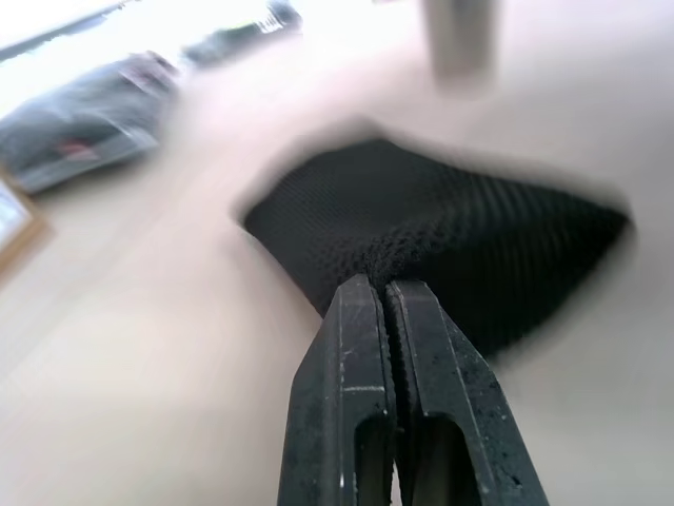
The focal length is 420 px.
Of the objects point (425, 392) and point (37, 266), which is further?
point (37, 266)

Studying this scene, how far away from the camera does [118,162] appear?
309mm

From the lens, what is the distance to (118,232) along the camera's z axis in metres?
0.24

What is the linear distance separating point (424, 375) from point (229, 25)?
54.7 centimetres

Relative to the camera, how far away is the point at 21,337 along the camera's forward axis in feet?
0.62

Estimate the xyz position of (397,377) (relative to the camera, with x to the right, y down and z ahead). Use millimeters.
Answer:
(9, 19, 65)

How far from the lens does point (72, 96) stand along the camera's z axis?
296 millimetres

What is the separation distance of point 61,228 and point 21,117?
96mm

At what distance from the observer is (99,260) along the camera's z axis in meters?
0.22

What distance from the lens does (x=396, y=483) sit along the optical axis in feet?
0.25

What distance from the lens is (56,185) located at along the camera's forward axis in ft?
0.98

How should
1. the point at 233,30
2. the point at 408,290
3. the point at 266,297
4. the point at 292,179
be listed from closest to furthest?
the point at 408,290, the point at 266,297, the point at 292,179, the point at 233,30

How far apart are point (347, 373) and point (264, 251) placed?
0.442 ft

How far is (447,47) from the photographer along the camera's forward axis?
0.26 meters

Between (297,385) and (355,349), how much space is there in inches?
0.41

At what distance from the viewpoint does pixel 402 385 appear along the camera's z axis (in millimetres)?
63

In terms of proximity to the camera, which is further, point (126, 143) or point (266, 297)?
point (126, 143)

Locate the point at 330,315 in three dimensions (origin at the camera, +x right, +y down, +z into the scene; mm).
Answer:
(-1, 11, 75)

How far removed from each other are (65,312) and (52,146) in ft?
0.48

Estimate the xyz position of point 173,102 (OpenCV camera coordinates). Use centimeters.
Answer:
(-15.4, -14.4, 38.7)

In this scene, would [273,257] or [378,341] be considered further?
[273,257]

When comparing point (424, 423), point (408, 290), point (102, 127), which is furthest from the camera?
point (102, 127)

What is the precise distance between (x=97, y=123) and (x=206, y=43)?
10.27 inches
